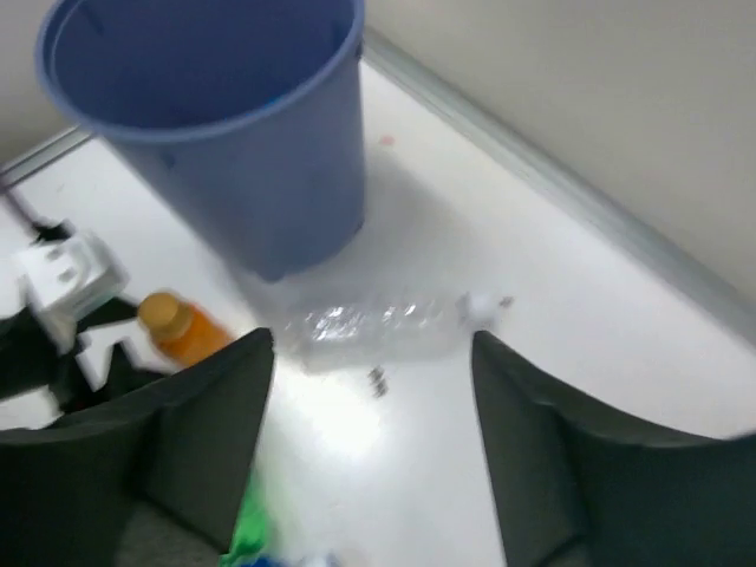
Query: Swiping the green bottle near (253, 526) toward the gripper: left or right, from the camera's view? Format: JSON
Result: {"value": "right"}
Query: Suppose the robot wants the short orange plastic bottle near (182, 331) dead centre in its view. Should it rotate the camera left or right? Format: JSON
Result: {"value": "left"}
Query: For the short orange plastic bottle near (182, 331) to come late in a sideways sweep across the picture, which side should the sweep start on, left or right? Format: JSON
Result: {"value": "right"}
Query: To group a napkin with the green bottle near (253, 526), which side of the photo, right or left, should it be placed on? Format: JSON
Result: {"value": "left"}
